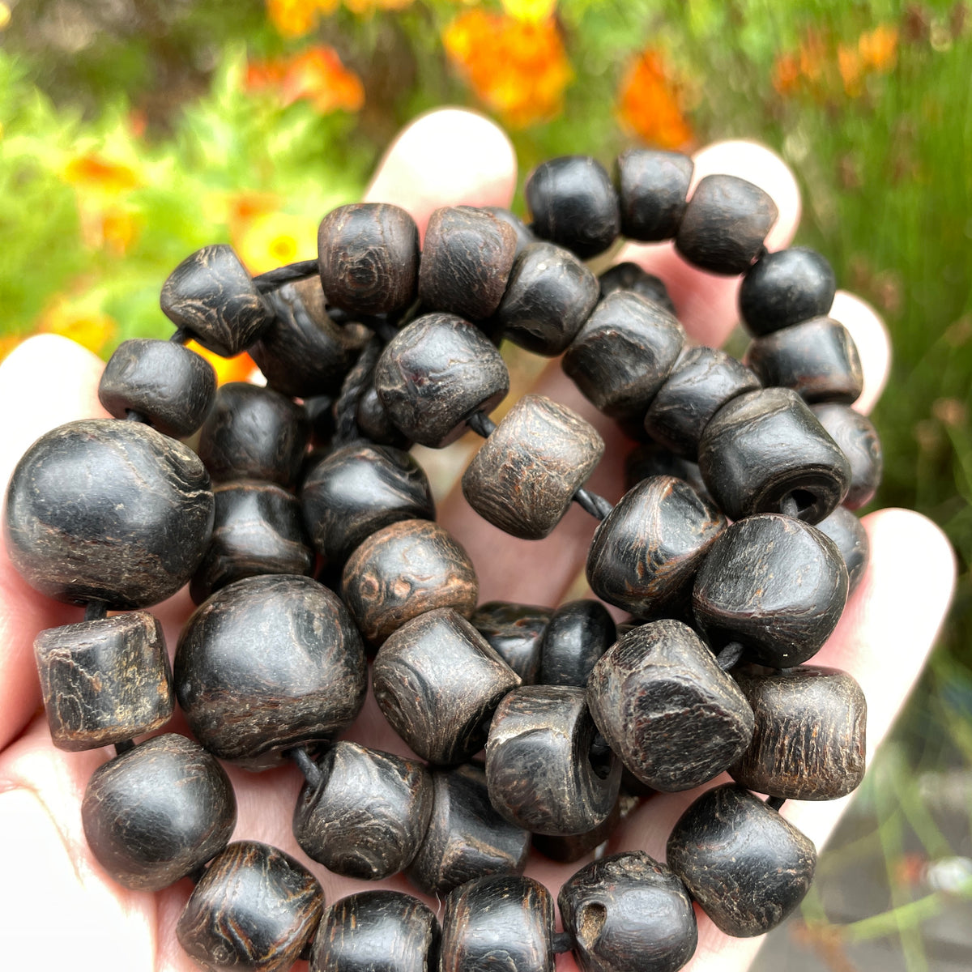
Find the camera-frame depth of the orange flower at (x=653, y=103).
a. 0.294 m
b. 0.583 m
b

